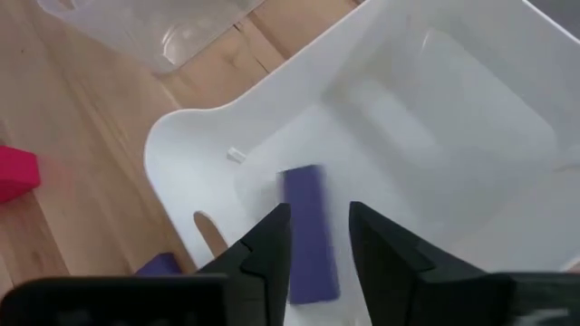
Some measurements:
> Would pushing the purple block at pixel (313,270) away from the solid red block at pixel (19,164) send it rightward in this image? Answer in JSON.
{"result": "yes"}
> If a reach ended at the purple block at pixel (313,270) instead of the solid red block at pixel (19,164), which way must the arm go to fix it, right or left? Answer in JSON.
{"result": "left"}
> Of right or left, which half of the picture contains the part of the white bin at pixel (423,100)? Answer in JSON.
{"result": "right"}
> Say the white bin at pixel (423,100) is blown leftward. Does it drift toward the edge or the middle of the image? Answer in JSON.
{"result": "the middle"}
